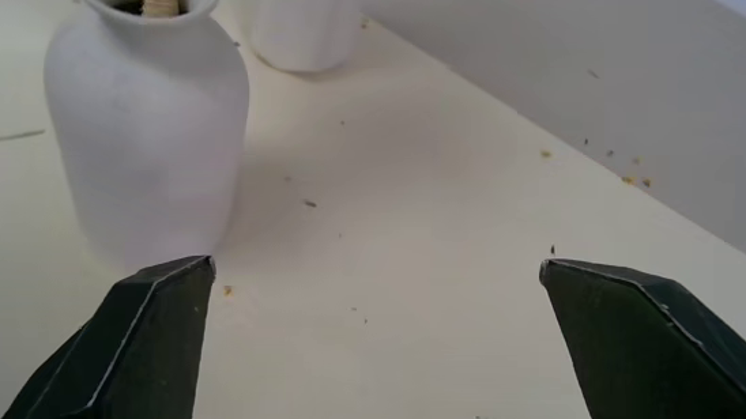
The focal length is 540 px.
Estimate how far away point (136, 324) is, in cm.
6.9
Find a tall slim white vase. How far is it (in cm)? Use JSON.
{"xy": [305, 23], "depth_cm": 36.1}
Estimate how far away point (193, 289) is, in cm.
9.3
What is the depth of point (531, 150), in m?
0.41
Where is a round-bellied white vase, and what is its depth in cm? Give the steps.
Pixel: (147, 94)
Endpoints: (52, 117), (246, 78)
Apparent span = √((246 − 52)² + (117 − 78)²) = 198 px
Actual span ≈ 7.3 cm
Depth = focal length × actual span ÷ apparent span = 540 × 7.3 ÷ 198 = 19.9 cm
